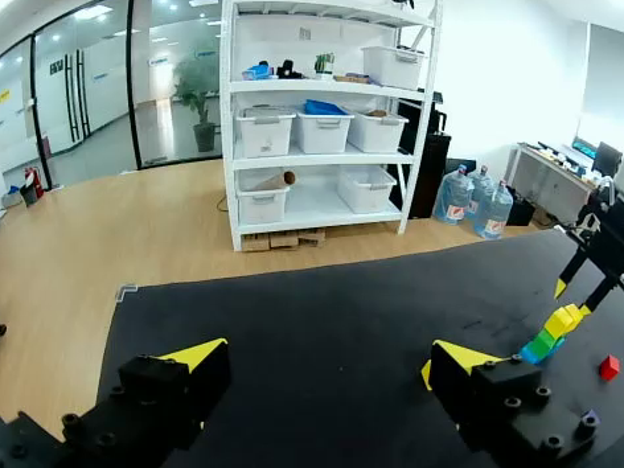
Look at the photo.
The camera sees the spot at pixel [238, 208] at a depth of 157 cm.
The distance from the camera to the spot at pixel [204, 201] is 217 cm.
Taking depth into account, the spot at pixel [238, 208] and the spot at pixel [472, 228] are 179 cm apart.
